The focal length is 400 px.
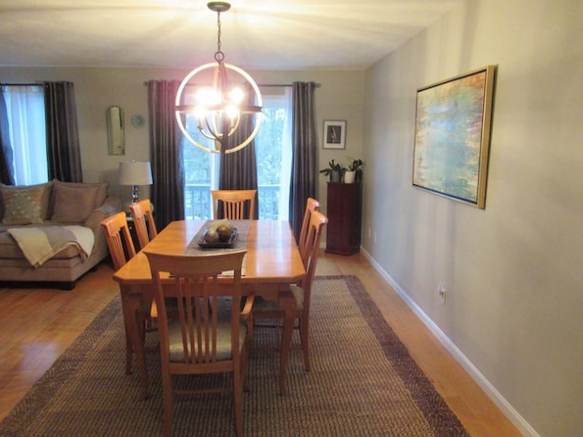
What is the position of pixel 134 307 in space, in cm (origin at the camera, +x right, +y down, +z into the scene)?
(-85, 48, 215)

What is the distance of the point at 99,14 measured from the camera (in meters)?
2.84

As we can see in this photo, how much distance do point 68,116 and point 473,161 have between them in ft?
15.4

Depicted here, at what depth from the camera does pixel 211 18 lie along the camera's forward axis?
2.97 meters

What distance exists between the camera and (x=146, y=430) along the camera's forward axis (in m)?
2.04

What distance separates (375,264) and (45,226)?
3643mm

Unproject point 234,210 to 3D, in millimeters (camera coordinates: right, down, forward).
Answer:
(-543, -79, 3806)

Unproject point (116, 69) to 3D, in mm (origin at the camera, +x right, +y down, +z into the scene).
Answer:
(-2182, -1857, 4949)

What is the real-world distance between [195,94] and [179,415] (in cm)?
387

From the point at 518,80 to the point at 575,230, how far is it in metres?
0.85

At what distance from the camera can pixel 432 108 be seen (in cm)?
305

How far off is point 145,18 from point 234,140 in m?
2.22

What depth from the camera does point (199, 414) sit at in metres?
2.16

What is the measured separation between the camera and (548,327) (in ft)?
6.13

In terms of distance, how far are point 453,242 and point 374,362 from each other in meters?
0.97

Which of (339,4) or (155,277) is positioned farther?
(339,4)

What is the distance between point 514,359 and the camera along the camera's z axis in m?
2.11

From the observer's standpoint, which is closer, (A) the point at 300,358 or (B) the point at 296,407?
(B) the point at 296,407

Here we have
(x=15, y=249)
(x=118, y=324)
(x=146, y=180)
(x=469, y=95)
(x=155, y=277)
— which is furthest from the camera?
(x=146, y=180)

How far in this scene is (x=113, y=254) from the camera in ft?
7.49

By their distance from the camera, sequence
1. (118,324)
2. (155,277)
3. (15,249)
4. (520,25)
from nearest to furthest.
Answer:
(155,277)
(520,25)
(118,324)
(15,249)

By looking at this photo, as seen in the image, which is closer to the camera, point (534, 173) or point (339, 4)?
point (534, 173)

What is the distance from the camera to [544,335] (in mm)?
1893
